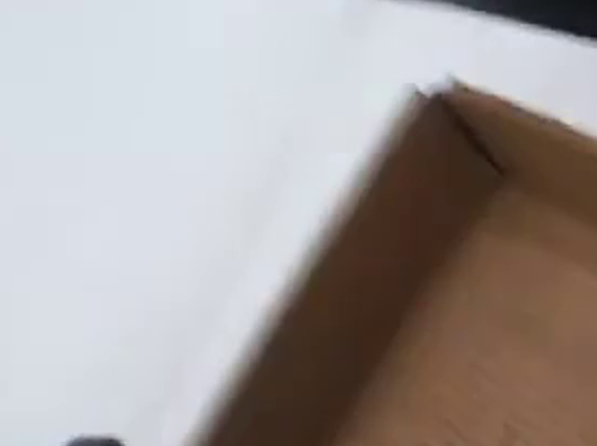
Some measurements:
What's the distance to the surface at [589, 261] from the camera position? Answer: about 27.7 cm
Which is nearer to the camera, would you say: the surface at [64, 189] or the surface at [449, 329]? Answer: the surface at [449, 329]
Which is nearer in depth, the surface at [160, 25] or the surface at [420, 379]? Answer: the surface at [420, 379]
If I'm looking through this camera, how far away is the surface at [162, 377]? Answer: about 34.1 cm
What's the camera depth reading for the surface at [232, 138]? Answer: about 36.5 cm
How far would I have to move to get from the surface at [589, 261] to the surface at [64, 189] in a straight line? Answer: about 20.6 cm
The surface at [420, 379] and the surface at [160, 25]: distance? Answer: about 18.8 cm
